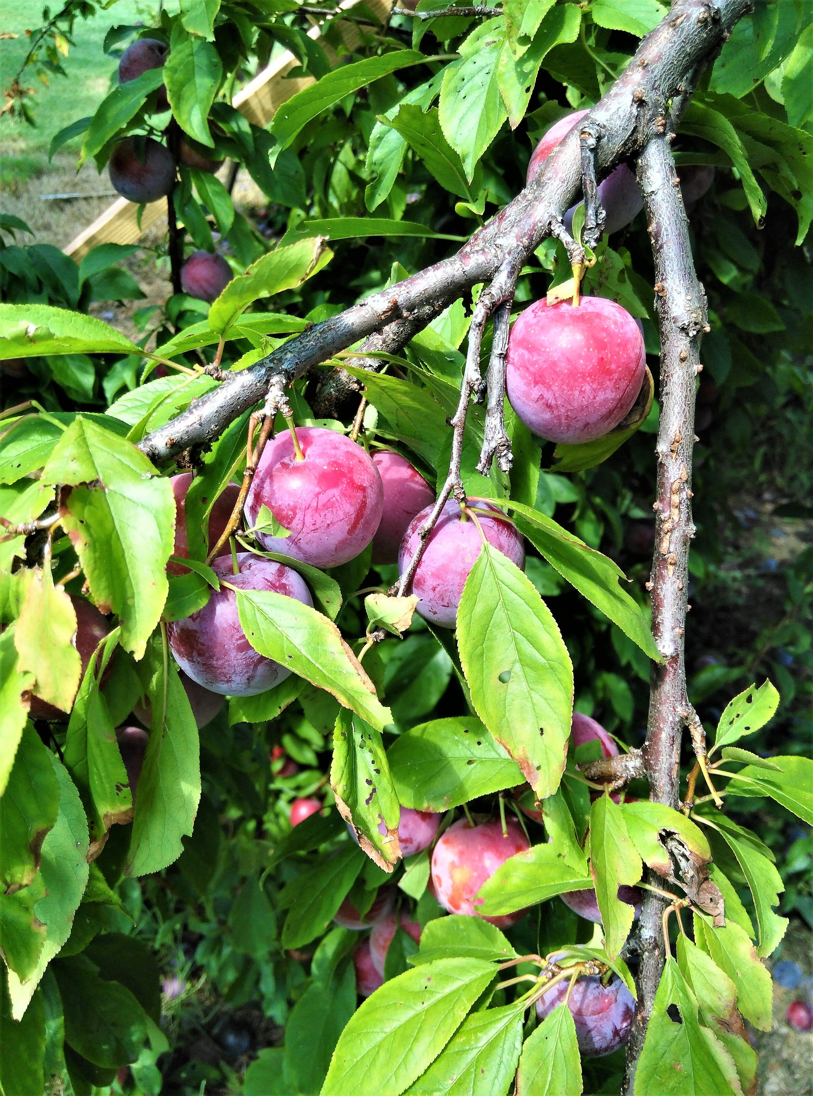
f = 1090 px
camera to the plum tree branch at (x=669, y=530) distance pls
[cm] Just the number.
39.6

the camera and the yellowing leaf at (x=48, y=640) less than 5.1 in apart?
no

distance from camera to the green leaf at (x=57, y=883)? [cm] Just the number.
35.4

